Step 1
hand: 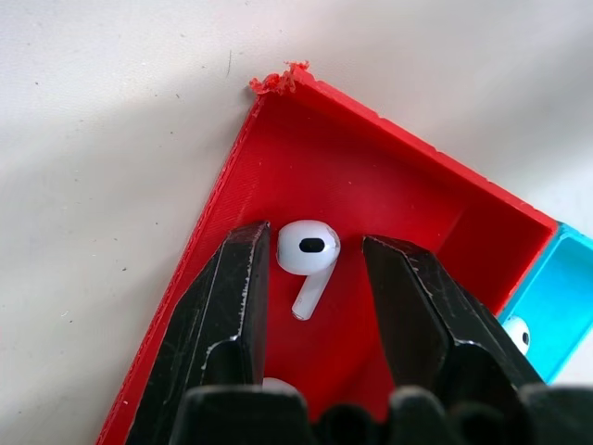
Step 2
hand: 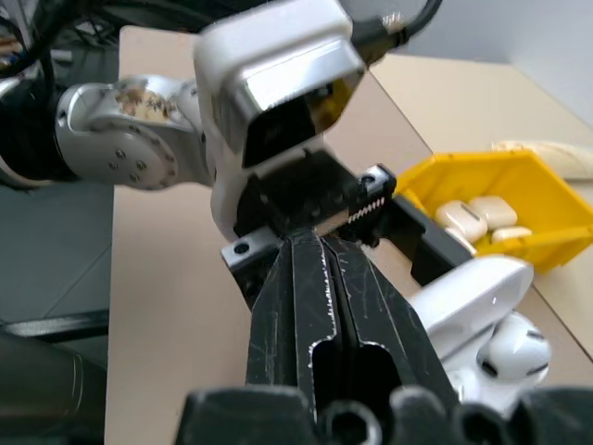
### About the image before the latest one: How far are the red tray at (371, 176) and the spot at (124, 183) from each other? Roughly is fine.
0.07 m

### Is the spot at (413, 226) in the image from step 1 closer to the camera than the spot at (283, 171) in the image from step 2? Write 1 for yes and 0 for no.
1

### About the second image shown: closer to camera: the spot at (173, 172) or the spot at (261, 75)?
the spot at (261, 75)

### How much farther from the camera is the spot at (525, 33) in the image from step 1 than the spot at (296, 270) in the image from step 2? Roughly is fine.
0.03 m

